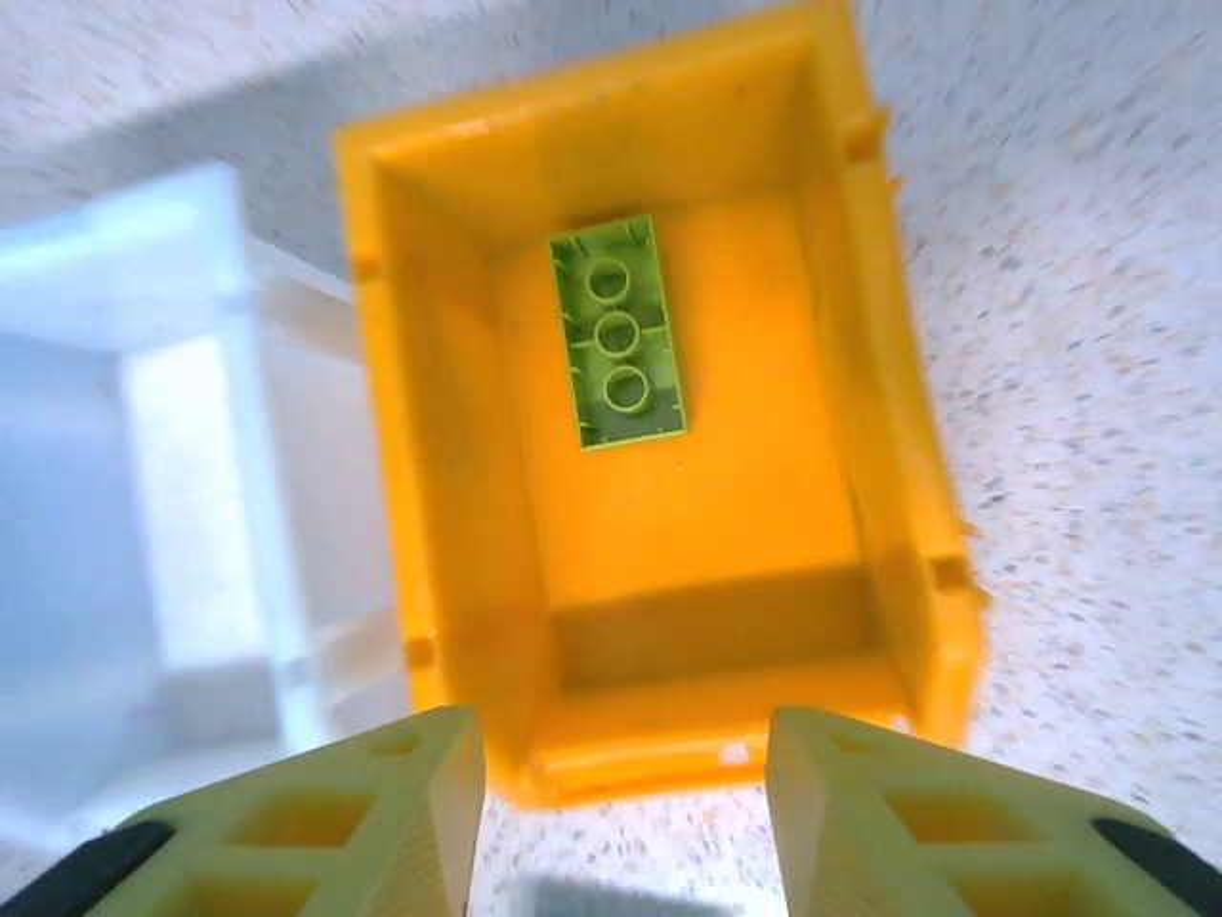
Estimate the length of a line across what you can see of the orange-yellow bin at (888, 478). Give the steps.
True size ~ 17.9 cm
Edge pixels: (595, 62), (723, 786)
Apparent size = sqrt((723 - 595)**2 + (786 - 62)**2) = 735 px
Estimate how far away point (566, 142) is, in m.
0.18
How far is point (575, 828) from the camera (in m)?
0.24
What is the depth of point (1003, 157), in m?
0.22
